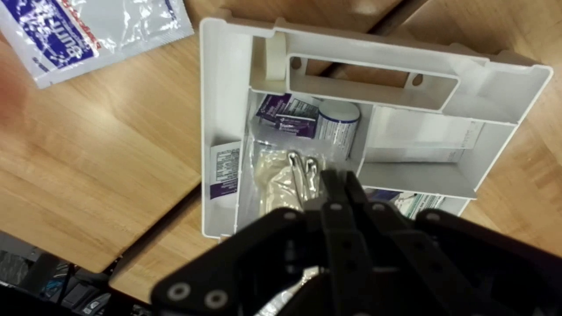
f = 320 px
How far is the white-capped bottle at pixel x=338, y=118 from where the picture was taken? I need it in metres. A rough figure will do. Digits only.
0.24

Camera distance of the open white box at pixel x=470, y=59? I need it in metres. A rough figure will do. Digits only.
0.21

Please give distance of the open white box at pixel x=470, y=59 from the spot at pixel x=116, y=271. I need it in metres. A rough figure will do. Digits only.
0.45

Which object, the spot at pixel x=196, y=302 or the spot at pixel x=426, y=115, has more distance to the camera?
spot at pixel x=426, y=115

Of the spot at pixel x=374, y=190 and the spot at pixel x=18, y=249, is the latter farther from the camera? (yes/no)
yes

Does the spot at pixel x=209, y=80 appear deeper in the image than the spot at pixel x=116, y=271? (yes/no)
no

